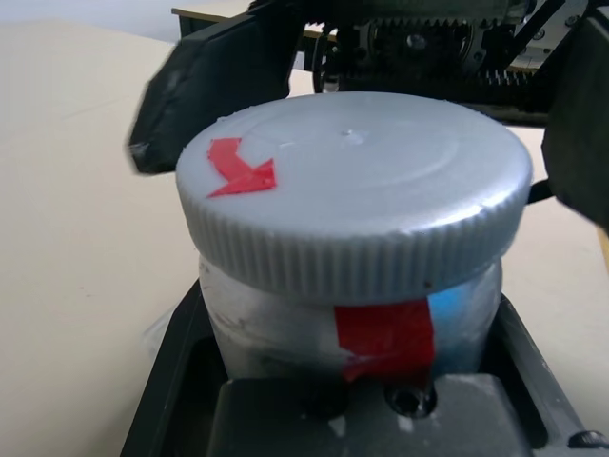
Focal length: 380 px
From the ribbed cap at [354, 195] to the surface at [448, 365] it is 36 millimeters.
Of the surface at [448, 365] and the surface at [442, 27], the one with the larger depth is the surface at [442, 27].
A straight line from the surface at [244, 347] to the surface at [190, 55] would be 70 millimeters long.
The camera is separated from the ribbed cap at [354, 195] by 60 millimeters.
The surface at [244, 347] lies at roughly 72 millimeters from the camera.
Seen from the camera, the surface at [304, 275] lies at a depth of 58 millimeters.
